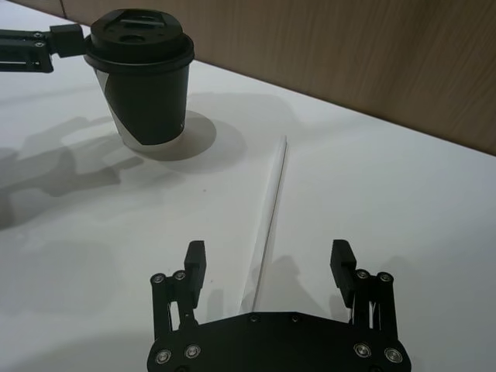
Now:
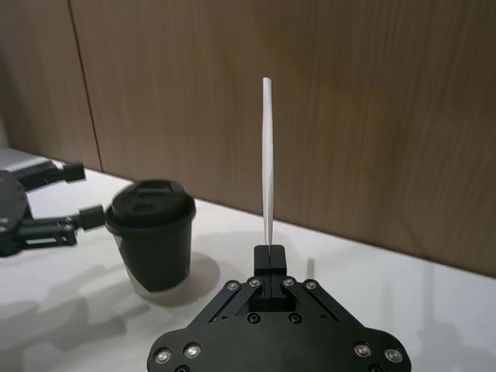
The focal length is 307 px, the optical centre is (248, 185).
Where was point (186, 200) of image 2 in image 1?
[183, 36]
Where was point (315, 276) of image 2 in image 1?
[316, 141]
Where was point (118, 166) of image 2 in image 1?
[86, 10]
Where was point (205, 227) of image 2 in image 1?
[198, 86]
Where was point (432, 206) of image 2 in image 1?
[453, 74]
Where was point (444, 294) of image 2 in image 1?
[441, 166]
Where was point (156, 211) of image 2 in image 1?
[148, 44]
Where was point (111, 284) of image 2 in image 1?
[97, 137]
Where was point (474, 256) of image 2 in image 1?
[478, 131]
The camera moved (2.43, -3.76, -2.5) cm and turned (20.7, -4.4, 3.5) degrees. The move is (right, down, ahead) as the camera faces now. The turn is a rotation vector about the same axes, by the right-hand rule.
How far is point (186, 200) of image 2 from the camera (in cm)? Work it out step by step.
In image 1: (183, 36)
Lens distortion: small
Corrected for the turn = (183, 36) rotated by (-20.7, 4.4, -3.5) degrees = (208, 161)
Shift in y = 161 - 200 = -39 px
Pixels from centre = 161 - 185 = -24 px
Depth = (focal length * move down - pixels from centre * move ahead) / shift = (307 * (-3.76) - (-24) * (-2.5)) / (-39) = (-1154.32 - 60) / (-39) = -1214.32 / (-39) = 31.1 cm
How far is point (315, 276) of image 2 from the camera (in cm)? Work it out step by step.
In image 1: (316, 141)
Lens distortion: small
Corrected for the turn = (316, 141) rotated by (-20.7, 4.4, -3.5) degrees = (343, 249)
Shift in x = 343 - 315 = 28 px
Pixels from centre = 343 - 248 = 95 px
Depth = (focal length * move right - pixels from centre * move ahead) / shift = (307 * 2.43 - 95 * (-2.5)) / 28 = (746.01 - (-237.5)) / 28 = 983.51 / 28 = 35.1 cm
